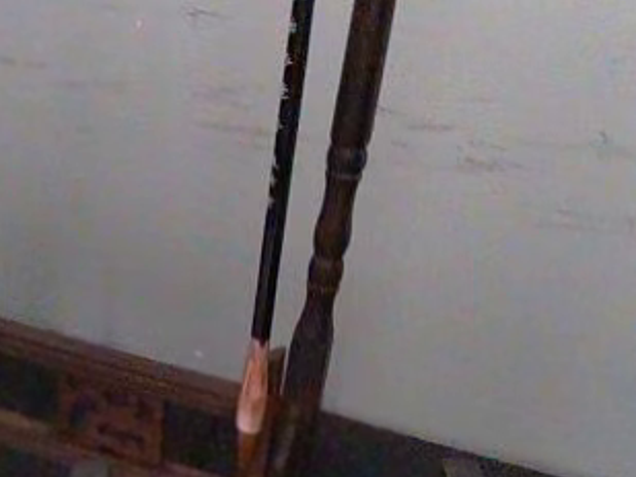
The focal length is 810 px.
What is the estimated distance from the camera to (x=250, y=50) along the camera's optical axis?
426 mm

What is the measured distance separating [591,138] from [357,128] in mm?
185

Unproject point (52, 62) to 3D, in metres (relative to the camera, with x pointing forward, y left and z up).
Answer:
(0.458, 0.154, 0.103)

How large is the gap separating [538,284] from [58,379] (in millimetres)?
247

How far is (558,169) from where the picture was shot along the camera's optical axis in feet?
1.341

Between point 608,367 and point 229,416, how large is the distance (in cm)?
22.9

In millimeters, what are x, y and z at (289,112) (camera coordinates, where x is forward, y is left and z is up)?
(252, 9, 39)

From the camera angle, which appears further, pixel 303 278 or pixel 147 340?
pixel 147 340

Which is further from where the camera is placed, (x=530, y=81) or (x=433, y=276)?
(x=433, y=276)

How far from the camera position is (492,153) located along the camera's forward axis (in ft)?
1.357

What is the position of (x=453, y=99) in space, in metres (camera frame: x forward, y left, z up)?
(0.408, -0.066, 0.069)

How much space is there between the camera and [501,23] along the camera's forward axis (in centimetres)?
39.1

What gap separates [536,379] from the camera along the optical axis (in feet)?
1.477

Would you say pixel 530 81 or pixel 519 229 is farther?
pixel 519 229

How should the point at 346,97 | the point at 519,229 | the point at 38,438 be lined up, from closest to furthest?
the point at 346,97 < the point at 38,438 < the point at 519,229

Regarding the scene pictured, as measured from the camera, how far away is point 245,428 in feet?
0.955

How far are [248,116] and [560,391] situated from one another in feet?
0.736

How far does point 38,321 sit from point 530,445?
0.316 m

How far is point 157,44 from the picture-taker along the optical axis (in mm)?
437

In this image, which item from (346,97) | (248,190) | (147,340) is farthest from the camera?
(147,340)

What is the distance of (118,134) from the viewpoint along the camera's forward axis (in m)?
0.463

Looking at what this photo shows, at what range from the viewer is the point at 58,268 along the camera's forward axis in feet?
1.664

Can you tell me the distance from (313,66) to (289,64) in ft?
0.580
